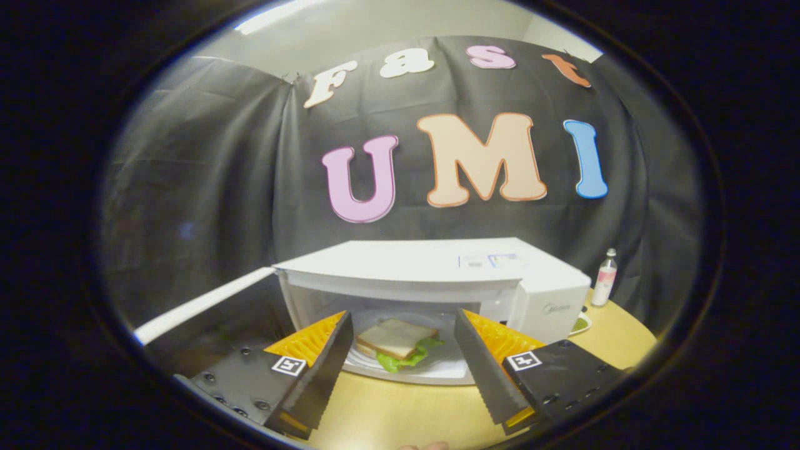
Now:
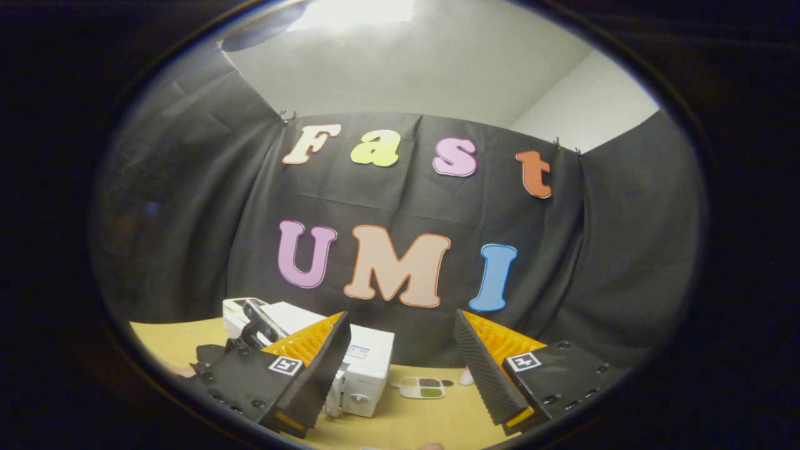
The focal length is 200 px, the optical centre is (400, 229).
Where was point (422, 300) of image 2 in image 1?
[527, 191]
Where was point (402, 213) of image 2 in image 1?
[465, 100]
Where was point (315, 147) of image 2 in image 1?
[336, 83]
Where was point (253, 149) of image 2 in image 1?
[267, 110]
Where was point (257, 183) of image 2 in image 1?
[283, 136]
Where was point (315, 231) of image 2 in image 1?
[368, 146]
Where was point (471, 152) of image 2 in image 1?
[502, 53]
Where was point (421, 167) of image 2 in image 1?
[462, 66]
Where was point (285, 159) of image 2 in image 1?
[306, 104]
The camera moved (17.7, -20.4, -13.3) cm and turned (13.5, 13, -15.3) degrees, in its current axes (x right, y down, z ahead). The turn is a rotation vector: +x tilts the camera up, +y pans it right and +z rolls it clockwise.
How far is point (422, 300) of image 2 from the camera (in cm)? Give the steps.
In image 1: (527, 191)
Lens distortion: too large to triangulate
Estimated depth ≈ 70.9 cm
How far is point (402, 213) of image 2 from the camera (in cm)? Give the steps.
In image 1: (465, 100)
Lens distortion: too large to triangulate
Estimated depth ≈ 79.6 cm
